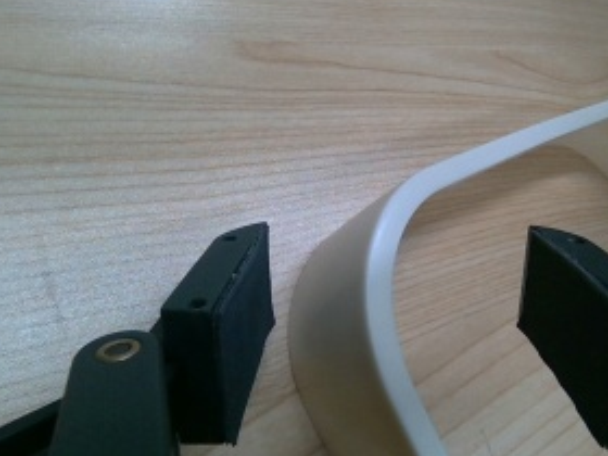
Question: Work out how far point (339,378) is from the camera's viewpoint.
Options: 3.2 inches | 5.2 inches
Answer: 3.2 inches

Question: Could you work out the distance between point (400,161) and point (350,431)?
Options: 2.4 inches | 7.5 inches | 3.5 inches | 5.1 inches
Answer: 3.5 inches

Question: How far are point (209,153) and point (339,378) from each other?
Options: 0.9 inches | 2.7 inches | 4.6 inches | 1.5 inches
Answer: 2.7 inches

Question: what is distance of point (122,122) to the camera
Options: 4.6 inches | 2.3 inches
Answer: 4.6 inches

Question: Depth estimate for point (400,161), please.
Options: 4.1 inches | 8.1 inches | 5.8 inches
Answer: 5.8 inches

Question: Next: point (350,431) or point (33,129), which is closer to the camera?
Options: point (350,431) | point (33,129)
Answer: point (350,431)

Question: Give me the depth of point (567,365).
Options: 1.7 inches | 8.9 inches | 3.0 inches | 5.2 inches
Answer: 3.0 inches

Question: Depth reading at point (209,153)?
Options: 4.8 inches | 3.2 inches
Answer: 4.8 inches

